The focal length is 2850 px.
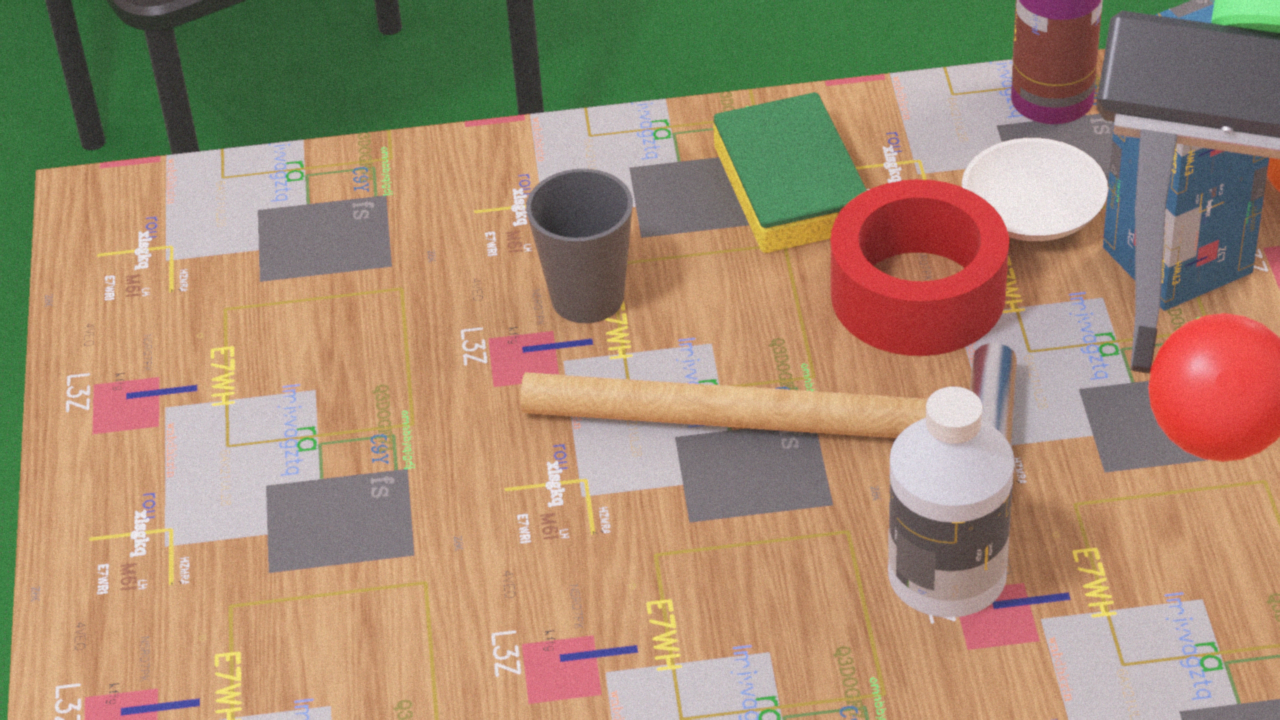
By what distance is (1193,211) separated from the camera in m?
1.726

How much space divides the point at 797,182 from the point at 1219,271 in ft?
0.897

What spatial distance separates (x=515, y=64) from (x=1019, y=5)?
119.2cm

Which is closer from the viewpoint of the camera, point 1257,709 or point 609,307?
point 1257,709

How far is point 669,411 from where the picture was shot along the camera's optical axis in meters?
1.716

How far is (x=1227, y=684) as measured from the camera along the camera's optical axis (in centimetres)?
157.3

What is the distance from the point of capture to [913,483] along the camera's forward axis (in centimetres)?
155.5

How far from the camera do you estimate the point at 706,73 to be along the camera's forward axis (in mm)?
3297

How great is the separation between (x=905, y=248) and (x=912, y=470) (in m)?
0.299

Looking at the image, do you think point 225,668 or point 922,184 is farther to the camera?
point 922,184

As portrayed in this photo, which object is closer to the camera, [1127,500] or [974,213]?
[1127,500]

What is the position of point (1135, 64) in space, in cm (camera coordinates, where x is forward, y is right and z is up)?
(126.7, 22.0, 13.1)

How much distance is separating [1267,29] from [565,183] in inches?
24.16

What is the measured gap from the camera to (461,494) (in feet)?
5.580

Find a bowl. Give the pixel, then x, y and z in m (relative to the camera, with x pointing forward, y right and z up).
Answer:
(1038,187), at (1.858, 0.260, 0.113)

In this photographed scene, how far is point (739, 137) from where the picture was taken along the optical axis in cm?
187.1

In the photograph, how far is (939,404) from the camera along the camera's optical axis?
5.064ft

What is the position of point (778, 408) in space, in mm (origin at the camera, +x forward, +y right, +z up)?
(1706, 83, -29)

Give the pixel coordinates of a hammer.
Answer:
(767, 402)
